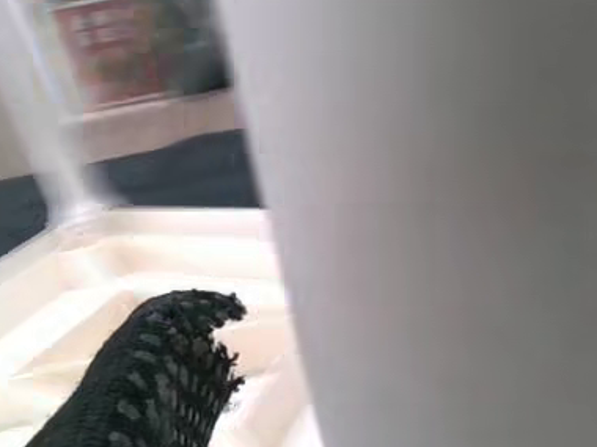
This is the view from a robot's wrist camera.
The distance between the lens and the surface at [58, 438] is 64 mm.
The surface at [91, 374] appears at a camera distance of 74 mm.
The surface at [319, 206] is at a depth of 58 mm.
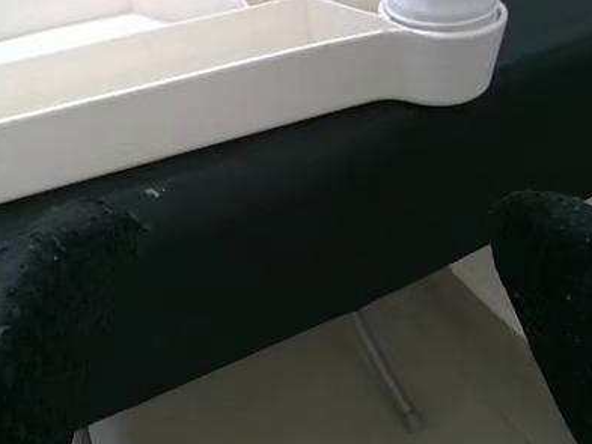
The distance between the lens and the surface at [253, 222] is 244 mm.
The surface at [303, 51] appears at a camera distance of 234 mm.
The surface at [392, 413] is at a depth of 857 mm.
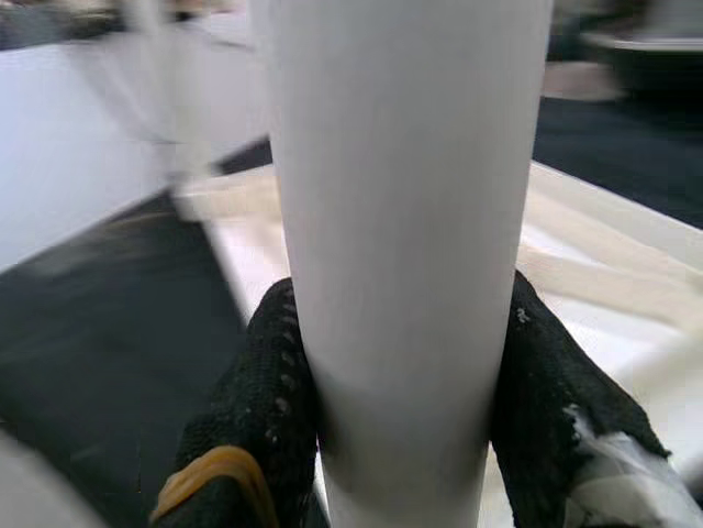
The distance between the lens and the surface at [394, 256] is 54 mm.
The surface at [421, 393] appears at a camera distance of 61 mm.
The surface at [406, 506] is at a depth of 73 mm.
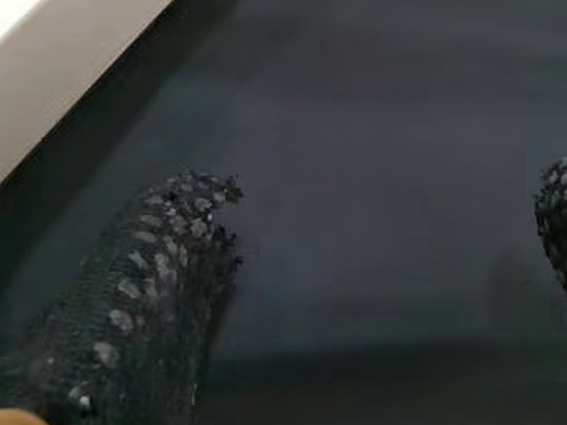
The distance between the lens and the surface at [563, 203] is 86 mm.
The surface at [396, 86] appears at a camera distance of 164 mm.
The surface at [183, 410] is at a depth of 77 mm.
